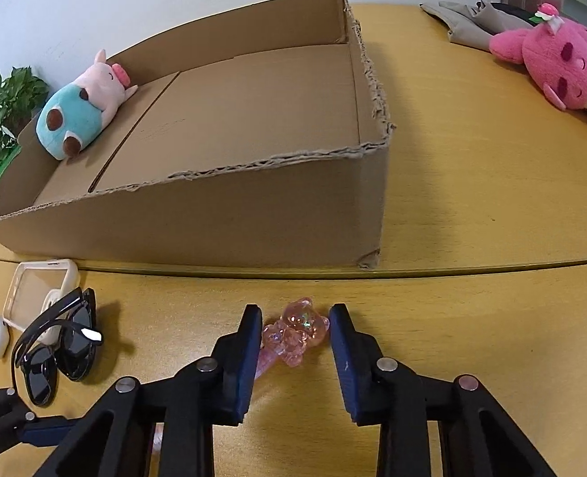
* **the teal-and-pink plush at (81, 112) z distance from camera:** 24.2 cm.
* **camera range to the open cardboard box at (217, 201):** 8.9 cm.
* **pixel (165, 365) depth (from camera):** 12.7 cm.
